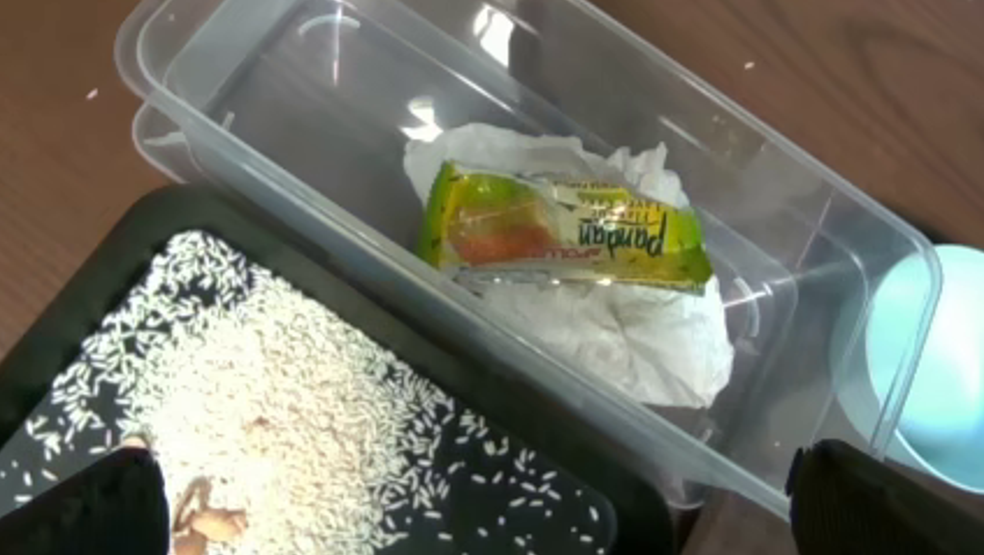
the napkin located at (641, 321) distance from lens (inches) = 14
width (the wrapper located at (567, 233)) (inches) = 2
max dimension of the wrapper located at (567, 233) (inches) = 5
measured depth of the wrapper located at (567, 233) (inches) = 14
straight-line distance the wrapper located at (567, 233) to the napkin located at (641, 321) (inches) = 2
